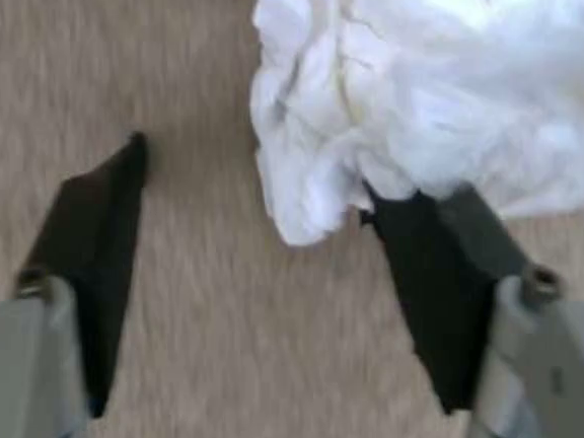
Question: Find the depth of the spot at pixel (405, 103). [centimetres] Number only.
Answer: 10.7

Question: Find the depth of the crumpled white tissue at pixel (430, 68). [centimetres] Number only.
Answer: 10.9

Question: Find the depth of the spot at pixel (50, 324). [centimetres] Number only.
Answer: 7.4

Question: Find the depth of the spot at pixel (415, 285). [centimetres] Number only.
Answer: 11.0

